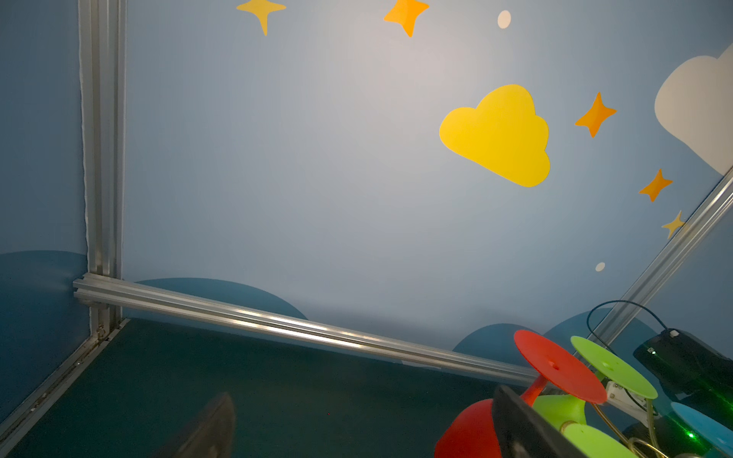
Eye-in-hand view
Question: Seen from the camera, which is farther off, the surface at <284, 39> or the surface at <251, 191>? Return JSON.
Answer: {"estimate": "surface at <251, 191>"}

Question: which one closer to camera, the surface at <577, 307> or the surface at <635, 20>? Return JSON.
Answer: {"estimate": "surface at <635, 20>"}

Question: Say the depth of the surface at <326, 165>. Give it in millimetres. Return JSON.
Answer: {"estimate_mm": 434}

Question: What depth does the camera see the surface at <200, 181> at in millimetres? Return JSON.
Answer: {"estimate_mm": 414}

